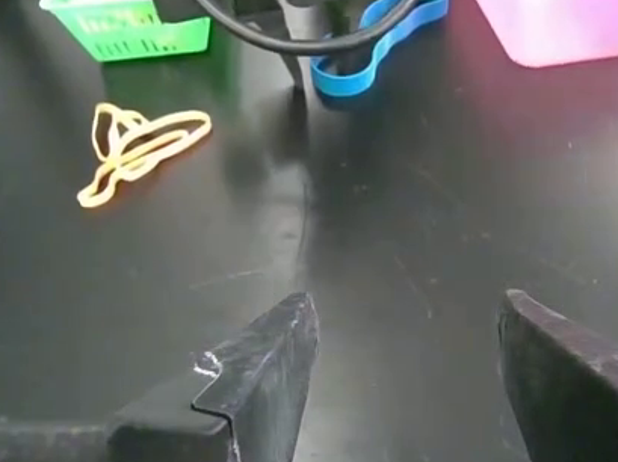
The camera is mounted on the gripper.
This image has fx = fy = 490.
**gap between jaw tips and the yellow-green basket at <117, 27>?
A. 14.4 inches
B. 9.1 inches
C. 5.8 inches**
A.

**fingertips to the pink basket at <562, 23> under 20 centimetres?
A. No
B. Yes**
A.

